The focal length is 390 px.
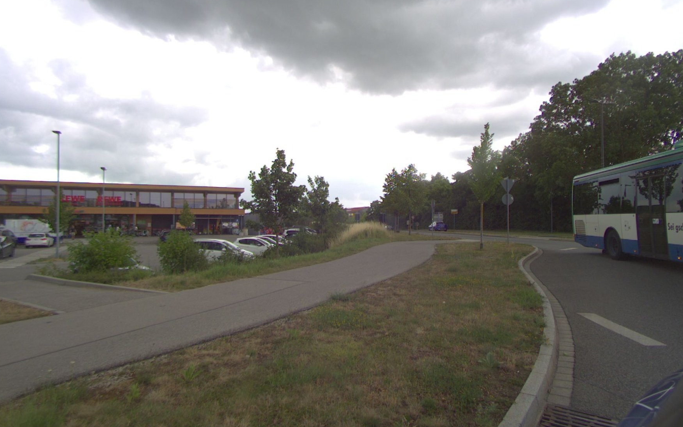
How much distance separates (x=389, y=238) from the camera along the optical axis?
2616cm

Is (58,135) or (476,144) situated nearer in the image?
(476,144)

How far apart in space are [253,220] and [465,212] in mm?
48758

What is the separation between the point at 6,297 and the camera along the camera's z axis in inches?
299

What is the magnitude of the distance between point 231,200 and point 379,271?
213ft

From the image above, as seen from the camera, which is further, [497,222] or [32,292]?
[497,222]

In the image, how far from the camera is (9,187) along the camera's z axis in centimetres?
5751

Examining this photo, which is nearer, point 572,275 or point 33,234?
point 572,275

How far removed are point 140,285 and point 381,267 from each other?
19.3ft

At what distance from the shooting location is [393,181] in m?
39.9

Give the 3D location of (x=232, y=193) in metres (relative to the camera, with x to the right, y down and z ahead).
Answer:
(-20.30, -3.60, 71.29)

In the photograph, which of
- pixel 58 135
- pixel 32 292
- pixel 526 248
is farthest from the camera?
pixel 58 135

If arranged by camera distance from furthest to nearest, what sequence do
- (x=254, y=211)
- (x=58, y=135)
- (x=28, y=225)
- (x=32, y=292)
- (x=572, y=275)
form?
(x=28, y=225) > (x=58, y=135) > (x=254, y=211) > (x=572, y=275) > (x=32, y=292)

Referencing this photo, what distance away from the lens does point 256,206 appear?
20.4 metres

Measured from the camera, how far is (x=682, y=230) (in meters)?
9.30

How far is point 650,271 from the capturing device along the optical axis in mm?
9542

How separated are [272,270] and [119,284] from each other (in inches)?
143

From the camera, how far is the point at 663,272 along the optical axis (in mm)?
9388

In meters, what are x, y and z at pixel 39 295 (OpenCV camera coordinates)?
(-6.15, 1.61, 7.83)

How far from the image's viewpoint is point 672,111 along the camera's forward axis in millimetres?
35376

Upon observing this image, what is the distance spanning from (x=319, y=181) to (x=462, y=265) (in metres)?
26.0

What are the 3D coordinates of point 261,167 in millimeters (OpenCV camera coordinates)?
(-4001, -2211, 19379)

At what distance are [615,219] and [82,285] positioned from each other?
15320 mm
